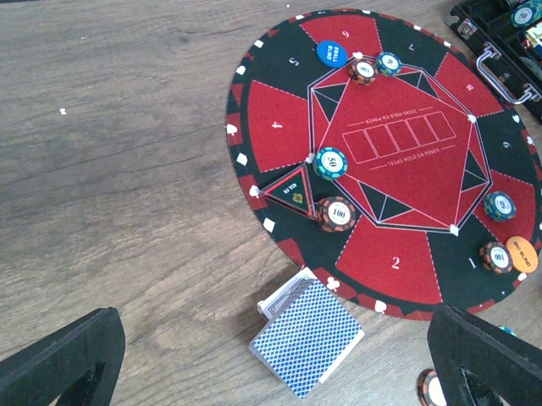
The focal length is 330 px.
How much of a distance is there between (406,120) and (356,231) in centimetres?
19.9

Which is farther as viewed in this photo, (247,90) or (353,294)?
(247,90)

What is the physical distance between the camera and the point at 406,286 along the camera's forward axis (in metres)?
0.38

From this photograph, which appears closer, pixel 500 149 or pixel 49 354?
pixel 49 354

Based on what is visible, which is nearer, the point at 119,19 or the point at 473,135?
the point at 119,19

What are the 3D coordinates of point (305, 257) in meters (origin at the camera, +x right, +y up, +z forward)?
(0.034, -0.056, 0.363)

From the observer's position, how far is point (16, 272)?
0.963ft

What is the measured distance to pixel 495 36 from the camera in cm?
55.6

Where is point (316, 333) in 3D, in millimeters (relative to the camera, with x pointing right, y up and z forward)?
(38, -116, 300)

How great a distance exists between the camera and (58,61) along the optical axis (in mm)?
380

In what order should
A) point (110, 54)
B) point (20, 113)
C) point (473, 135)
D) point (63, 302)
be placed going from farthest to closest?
1. point (473, 135)
2. point (110, 54)
3. point (20, 113)
4. point (63, 302)

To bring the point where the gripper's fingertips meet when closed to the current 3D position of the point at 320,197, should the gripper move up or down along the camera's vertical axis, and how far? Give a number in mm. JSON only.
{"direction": "up", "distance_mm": 45}

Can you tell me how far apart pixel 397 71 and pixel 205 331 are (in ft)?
1.47

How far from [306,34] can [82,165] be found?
359 mm

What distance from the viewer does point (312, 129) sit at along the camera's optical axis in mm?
428

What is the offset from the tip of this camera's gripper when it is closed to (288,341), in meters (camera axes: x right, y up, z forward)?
(0.012, -0.085, 0.197)

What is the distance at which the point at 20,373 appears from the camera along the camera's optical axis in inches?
2.38

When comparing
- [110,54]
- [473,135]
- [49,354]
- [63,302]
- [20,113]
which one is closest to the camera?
[49,354]

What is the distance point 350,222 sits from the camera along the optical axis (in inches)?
14.54

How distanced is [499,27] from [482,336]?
0.74 meters

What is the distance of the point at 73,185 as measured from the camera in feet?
1.09

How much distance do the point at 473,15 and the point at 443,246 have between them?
0.43 meters

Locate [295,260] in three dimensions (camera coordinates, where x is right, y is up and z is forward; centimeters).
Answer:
(2.3, -5.9, 36.0)

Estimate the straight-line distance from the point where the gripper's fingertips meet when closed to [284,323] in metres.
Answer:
0.21

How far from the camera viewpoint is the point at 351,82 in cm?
47.7

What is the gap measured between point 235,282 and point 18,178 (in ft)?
0.78

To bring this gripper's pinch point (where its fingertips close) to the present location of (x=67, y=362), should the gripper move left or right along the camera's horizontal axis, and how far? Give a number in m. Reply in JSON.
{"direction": "left", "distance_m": 0.045}
